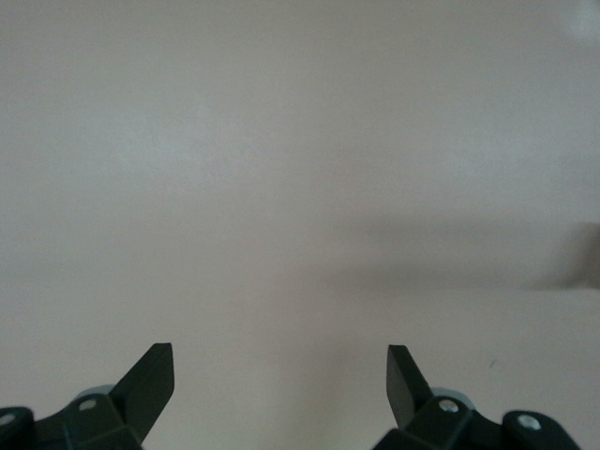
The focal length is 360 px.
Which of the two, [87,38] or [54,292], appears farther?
[54,292]

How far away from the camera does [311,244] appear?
0.629m

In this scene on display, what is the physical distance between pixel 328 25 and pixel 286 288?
17.38 inches

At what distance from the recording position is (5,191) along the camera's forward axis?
0.605 meters

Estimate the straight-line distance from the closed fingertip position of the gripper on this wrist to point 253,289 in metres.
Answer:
0.481

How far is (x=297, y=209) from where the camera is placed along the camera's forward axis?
621mm

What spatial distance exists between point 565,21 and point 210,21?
0.578m

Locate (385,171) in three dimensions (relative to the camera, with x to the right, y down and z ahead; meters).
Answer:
(0.140, -0.098, 0.616)

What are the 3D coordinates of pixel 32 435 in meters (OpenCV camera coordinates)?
(-0.076, 0.058, 0.101)

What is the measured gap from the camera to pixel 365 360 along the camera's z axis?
660 millimetres

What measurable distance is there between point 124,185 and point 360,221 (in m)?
0.405

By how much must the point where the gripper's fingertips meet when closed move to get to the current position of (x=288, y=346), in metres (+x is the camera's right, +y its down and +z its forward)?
(-0.016, 0.149, 0.488)

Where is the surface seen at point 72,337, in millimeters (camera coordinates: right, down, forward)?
(-410, 194, 641)

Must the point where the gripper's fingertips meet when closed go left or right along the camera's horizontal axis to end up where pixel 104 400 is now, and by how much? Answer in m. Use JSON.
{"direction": "left", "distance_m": 0.049}

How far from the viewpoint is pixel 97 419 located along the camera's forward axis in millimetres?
102

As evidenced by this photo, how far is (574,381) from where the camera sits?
674 mm

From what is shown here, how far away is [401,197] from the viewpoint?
62.2 cm

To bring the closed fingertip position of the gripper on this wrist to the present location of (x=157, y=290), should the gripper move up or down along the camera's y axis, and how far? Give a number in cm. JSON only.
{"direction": "down", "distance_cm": 4.5}

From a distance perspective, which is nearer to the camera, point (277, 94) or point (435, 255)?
point (277, 94)

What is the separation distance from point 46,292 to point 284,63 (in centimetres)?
56.7

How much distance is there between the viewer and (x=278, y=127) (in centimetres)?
60.2

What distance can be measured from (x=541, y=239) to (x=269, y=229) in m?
0.480

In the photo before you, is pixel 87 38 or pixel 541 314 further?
pixel 541 314

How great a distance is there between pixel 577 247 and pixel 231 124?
2.109 feet

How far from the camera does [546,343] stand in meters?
0.664
